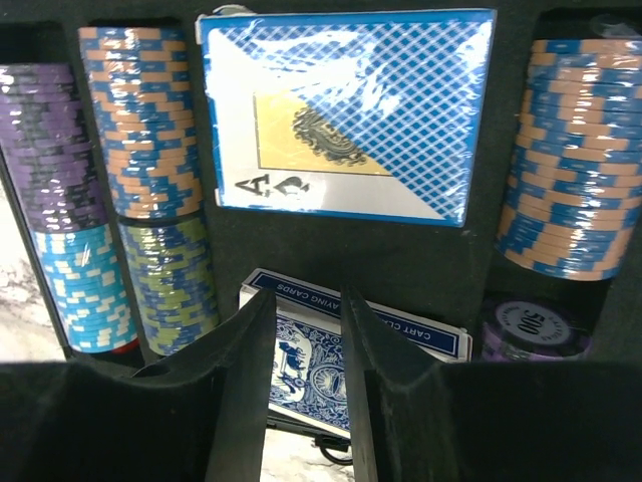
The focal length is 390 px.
Tell which is farther away: the spot at pixel (9, 316) or the spot at pixel (213, 245).
Answer: spot at pixel (9, 316)
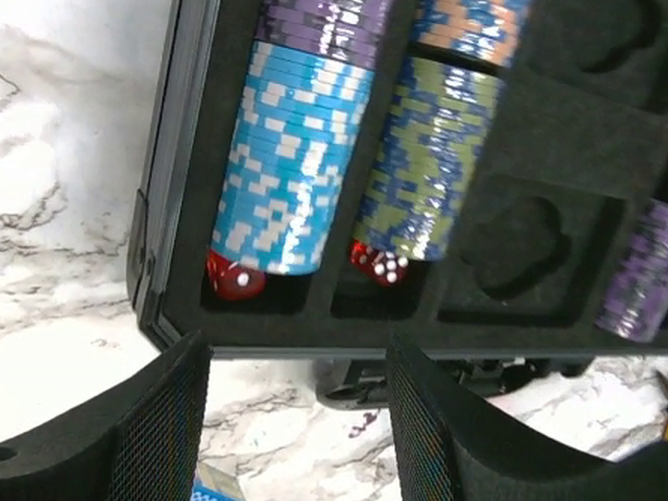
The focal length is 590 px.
Tell which is farther away: the spot at pixel (137, 116) or the spot at pixel (655, 194).
Answer: spot at pixel (655, 194)
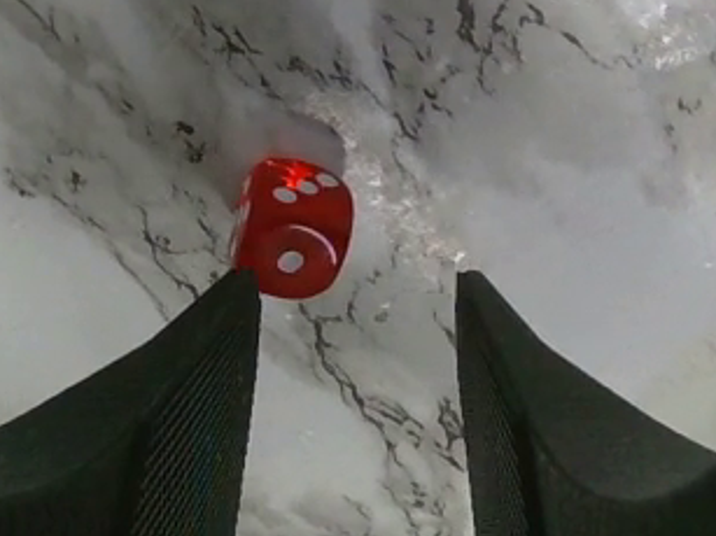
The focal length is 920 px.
Tell which is farther away: the spot at pixel (633, 450) or the spot at pixel (264, 469).
Answer: spot at pixel (264, 469)
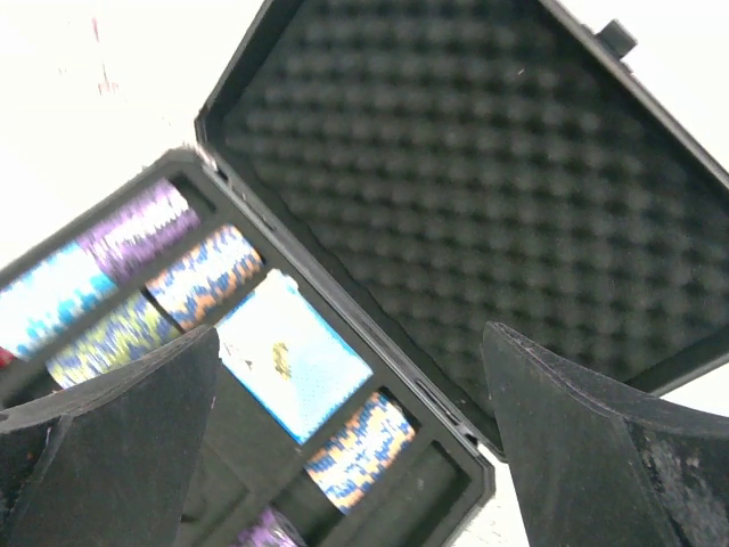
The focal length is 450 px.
Tell which is farther away: the spot at pixel (382, 32) or the spot at pixel (58, 457).
Answer: spot at pixel (382, 32)
